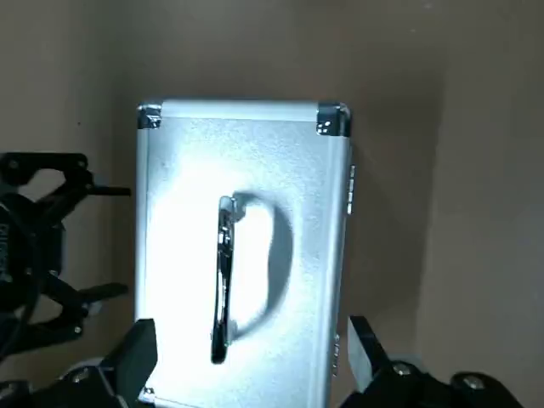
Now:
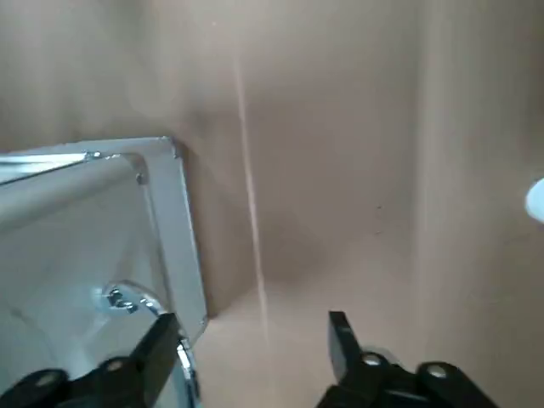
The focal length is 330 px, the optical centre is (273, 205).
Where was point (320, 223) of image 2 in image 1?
[486, 236]
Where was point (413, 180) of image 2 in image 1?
out of view
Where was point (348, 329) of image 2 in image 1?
on the gripper
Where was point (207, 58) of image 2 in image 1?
[398, 62]
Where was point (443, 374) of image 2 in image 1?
on the gripper
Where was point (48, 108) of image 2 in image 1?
[201, 90]
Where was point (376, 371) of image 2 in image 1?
on the gripper
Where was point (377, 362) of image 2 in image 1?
on the gripper
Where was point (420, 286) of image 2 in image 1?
out of view
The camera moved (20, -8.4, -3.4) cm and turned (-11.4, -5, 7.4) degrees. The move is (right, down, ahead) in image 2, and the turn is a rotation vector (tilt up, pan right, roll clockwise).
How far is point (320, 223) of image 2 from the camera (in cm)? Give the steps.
Match in image 1: (486, 236)
Lens distortion: small
With the camera's turn undone = (486, 236) rotated by (11.4, 5, -7.4) degrees = (530, 138)
Parallax in x = 530 − 320 = 210 px
Pixels from centre = 530 − 273 = 257 px
Depth = (focal length × move right − pixels from centre × move ahead) / parallax = (330 × 20 − 257 × (-3.4)) / 210 = (6600 − (-873.8)) / 210 = 7473.8 / 210 = 35.6 cm
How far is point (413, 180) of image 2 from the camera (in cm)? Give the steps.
Match in image 1: out of view, so can't triangulate
Depth by eye ≈ 31.1 cm
